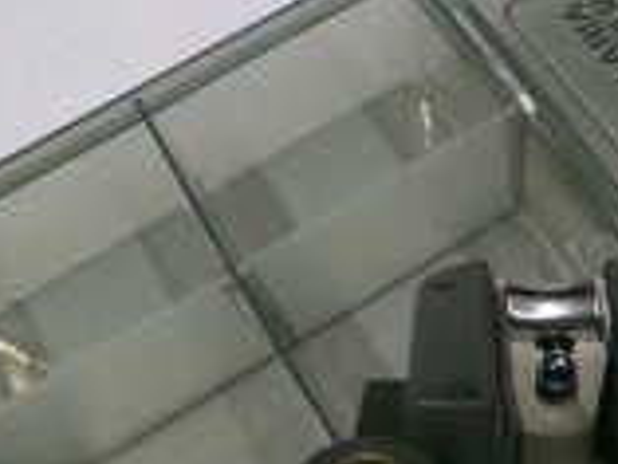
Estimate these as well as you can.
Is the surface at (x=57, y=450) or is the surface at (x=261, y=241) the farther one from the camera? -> the surface at (x=261, y=241)
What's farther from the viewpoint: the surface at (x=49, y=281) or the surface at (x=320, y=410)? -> the surface at (x=49, y=281)
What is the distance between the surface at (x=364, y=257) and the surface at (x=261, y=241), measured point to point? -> roughly 3.8 cm
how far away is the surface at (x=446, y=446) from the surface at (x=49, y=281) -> roughly 16.1 cm
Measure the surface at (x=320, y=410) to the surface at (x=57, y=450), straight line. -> roughly 5.3 cm
